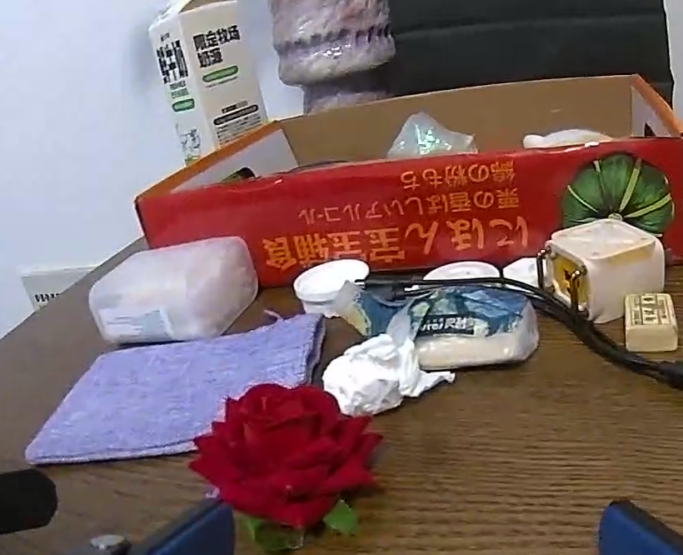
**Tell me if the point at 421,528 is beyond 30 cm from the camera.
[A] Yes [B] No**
[B]

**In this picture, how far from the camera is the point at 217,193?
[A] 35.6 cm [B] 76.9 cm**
[A]

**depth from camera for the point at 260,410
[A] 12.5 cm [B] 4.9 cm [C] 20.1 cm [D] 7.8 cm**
[C]

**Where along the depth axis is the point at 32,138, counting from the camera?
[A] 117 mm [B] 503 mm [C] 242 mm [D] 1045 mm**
[D]

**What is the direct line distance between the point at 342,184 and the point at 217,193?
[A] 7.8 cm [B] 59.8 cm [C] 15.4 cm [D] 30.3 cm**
[A]

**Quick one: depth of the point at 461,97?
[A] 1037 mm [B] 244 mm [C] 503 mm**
[C]

